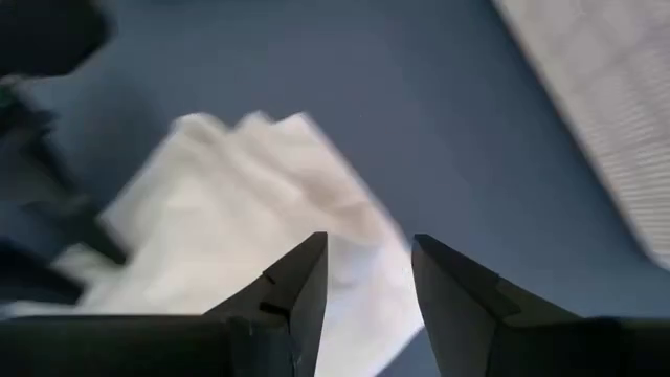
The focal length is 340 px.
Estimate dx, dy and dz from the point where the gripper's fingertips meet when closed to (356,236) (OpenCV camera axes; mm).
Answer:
(1, 7, 83)

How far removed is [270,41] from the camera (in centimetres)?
22.7

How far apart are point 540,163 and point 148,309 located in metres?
0.245

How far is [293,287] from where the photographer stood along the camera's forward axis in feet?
0.228

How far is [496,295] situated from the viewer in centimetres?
6.7

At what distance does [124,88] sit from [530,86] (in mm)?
267

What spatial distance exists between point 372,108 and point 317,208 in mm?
78

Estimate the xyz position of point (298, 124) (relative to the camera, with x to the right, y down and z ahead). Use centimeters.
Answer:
(-2.3, -4.1, 21.0)

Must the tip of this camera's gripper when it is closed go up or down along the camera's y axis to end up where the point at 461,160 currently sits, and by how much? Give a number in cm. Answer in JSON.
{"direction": "up", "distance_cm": 3.7}

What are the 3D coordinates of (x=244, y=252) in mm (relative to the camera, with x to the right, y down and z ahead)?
(-50, 34, 186)

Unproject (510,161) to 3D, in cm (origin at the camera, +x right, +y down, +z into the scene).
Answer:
(11.2, -1.8, 21.6)

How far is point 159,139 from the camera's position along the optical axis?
20.5cm

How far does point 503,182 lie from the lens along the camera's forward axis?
0.212m

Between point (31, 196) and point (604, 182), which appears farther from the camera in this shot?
point (604, 182)

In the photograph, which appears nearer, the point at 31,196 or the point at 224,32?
the point at 31,196

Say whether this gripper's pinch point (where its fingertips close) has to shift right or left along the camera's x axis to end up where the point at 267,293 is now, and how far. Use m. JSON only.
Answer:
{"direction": "left", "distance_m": 0.024}

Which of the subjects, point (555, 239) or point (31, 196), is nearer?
point (31, 196)

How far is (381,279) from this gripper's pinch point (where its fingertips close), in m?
0.090

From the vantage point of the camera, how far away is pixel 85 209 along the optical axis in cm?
15.2

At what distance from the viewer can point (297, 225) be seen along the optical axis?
19.1 cm

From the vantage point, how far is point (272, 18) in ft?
0.759

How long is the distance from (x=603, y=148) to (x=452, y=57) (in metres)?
0.109

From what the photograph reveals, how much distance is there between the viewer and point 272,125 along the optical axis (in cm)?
20.9

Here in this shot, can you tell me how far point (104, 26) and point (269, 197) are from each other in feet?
0.346

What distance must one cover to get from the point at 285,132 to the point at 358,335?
4.90 inches
